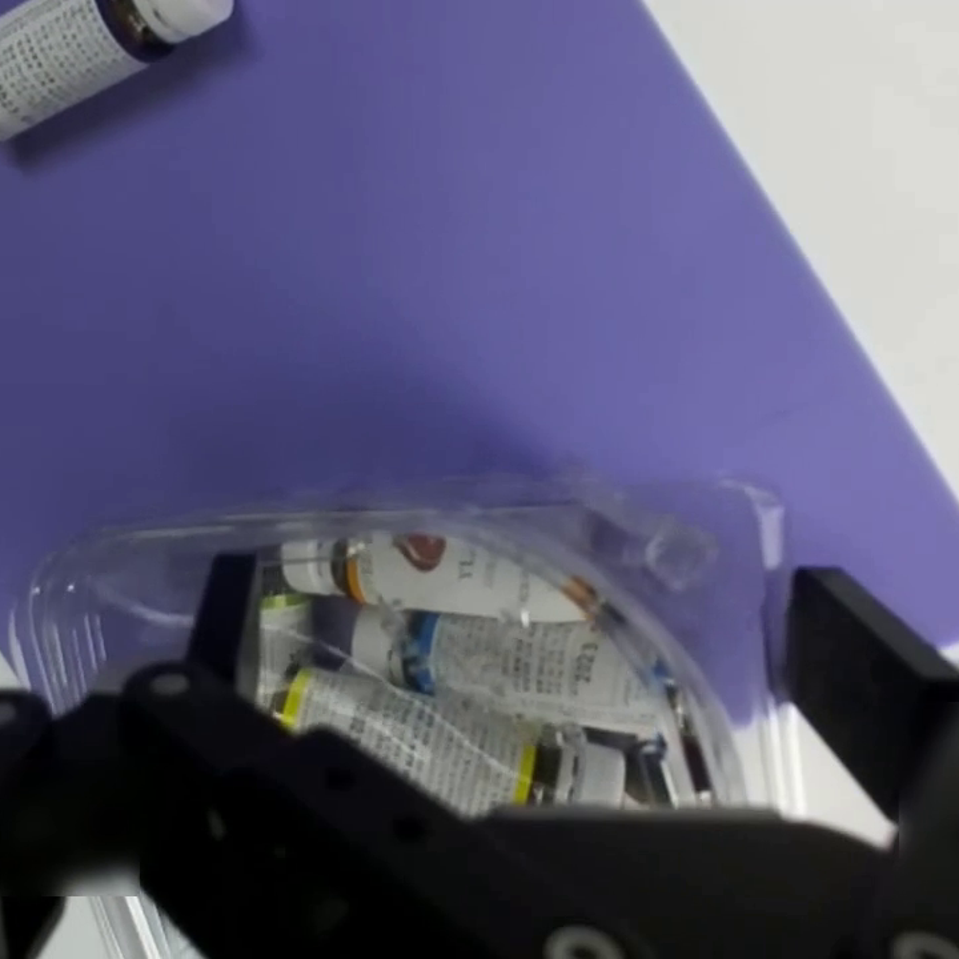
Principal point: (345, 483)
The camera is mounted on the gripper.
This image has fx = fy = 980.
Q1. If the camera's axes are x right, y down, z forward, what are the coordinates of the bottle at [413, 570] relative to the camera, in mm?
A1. (16, 19, 219)

